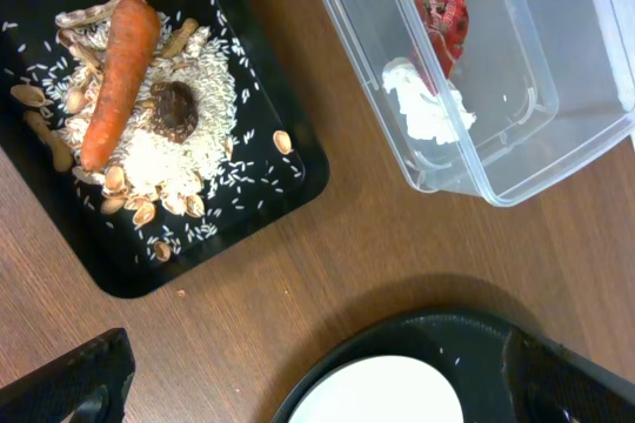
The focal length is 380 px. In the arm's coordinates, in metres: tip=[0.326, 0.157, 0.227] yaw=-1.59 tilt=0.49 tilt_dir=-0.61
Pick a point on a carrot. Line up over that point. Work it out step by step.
Carrot: at (135, 24)
Where the gripper would land: (242, 239)
Offset right in the image ≈ -0.073 m
Offset up in the image ≈ 0.152 m
Image right, in the arm's axes = (cos(yaw), sin(yaw)) = (cos(-1.59), sin(-1.59)) = (-0.019, -1.000)
Image up, in the arm's axes = (-sin(yaw), cos(yaw)) = (1.000, -0.019)
Move = offset right × image right + offset up × image up = -0.073 × (-0.019, -1.000) + 0.152 × (1.000, -0.019) = (0.153, 0.070) m
New position = tip + move = (0.326, 0.157) + (0.153, 0.070) = (0.479, 0.227) m
Length of the move = √(0.153² + 0.070²) = 0.168 m
Lined up already (within 0.02 m)? 0.168 ≥ 0.02, so no
